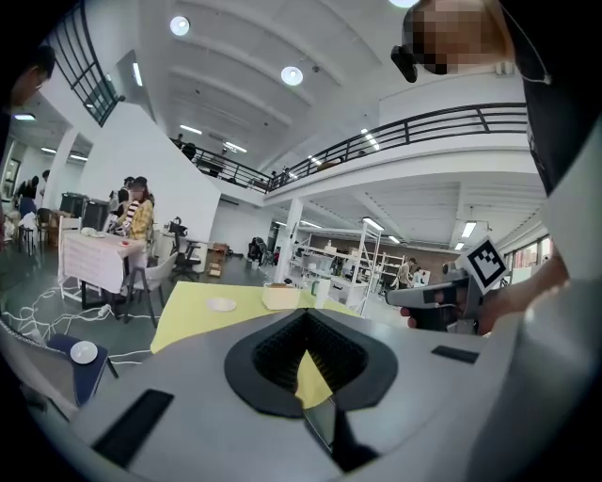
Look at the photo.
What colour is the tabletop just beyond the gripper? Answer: Pale yellow
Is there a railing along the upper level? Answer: Yes, a black one.
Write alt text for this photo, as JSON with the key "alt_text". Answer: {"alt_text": "Fisheye view from a gripper in a large white workshop, with people around tables and a balcony above."}
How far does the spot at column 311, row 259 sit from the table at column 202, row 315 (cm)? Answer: 238 cm
